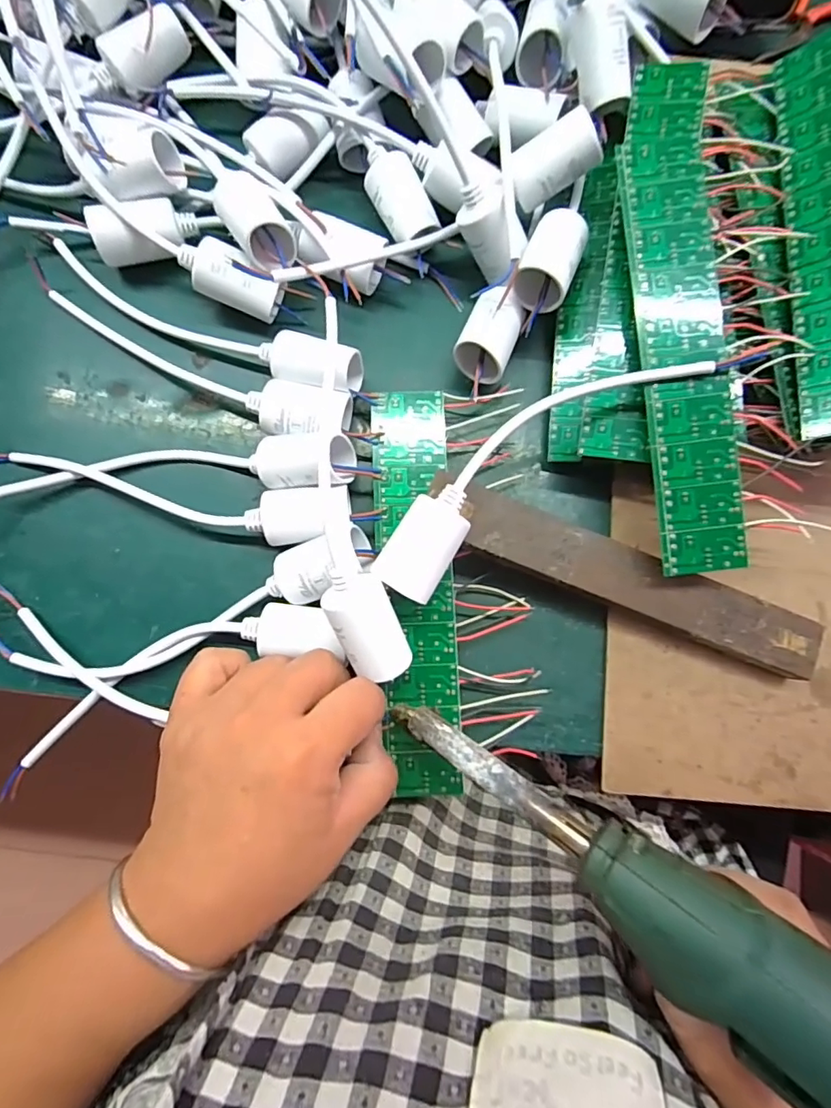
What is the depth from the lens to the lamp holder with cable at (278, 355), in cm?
28.0
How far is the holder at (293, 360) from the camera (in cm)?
28.0
